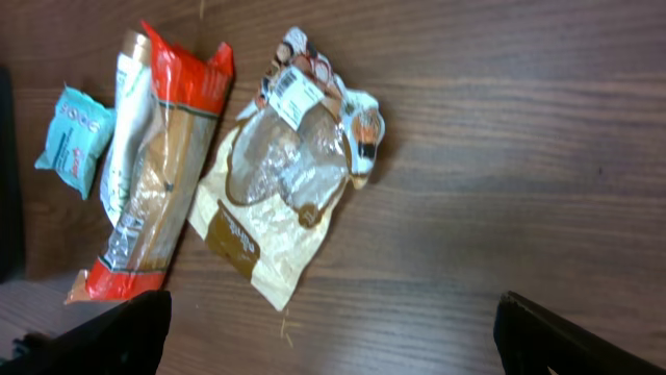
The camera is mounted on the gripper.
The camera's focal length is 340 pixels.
Q1. Say how much deeper the spot at pixel (31, 100) sits than the spot at pixel (134, 220).
A1. 14.8 cm.

Q2. What's the distance to the spot at pixel (362, 119) from the camera position?
A2. 26.2 cm.

Q3. Is the spot at pixel (319, 24) further away from the camera than the spot at pixel (522, 81)?
A3. Yes.

Q4. Could you estimate how far the spot at pixel (78, 66) is from the camera?
A4. 43.7 cm.

Q5. what is distance of the spot at pixel (540, 199) to the camera
A5. 24.6 cm.

